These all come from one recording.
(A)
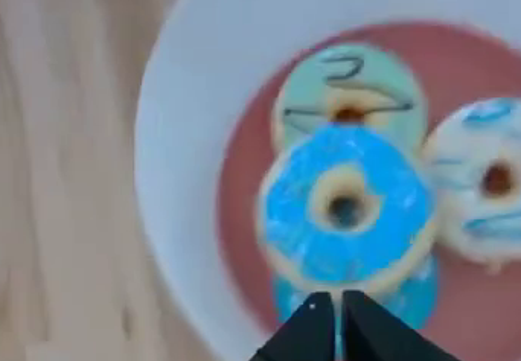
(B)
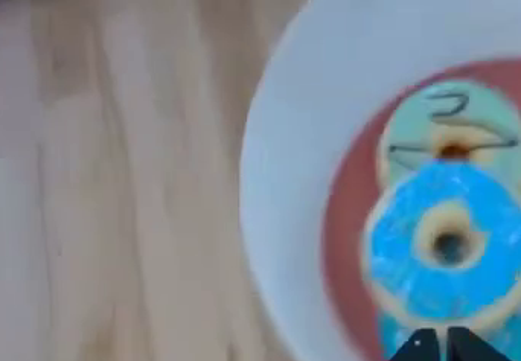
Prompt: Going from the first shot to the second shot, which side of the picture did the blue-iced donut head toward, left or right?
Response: right

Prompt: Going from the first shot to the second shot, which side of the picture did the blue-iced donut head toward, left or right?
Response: right

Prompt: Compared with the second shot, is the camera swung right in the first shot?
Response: yes

